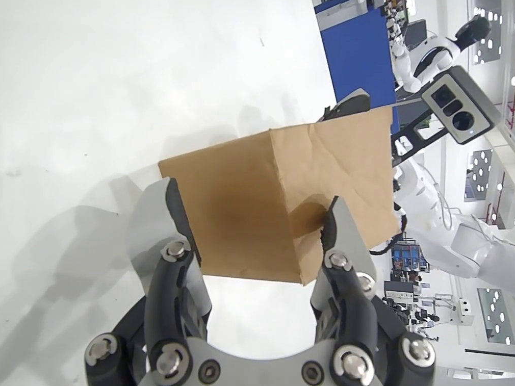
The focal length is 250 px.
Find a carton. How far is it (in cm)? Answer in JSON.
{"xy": [268, 203], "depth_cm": 11.0}
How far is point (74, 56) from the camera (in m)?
0.113
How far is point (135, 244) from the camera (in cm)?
8.6
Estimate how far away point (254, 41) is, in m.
0.264
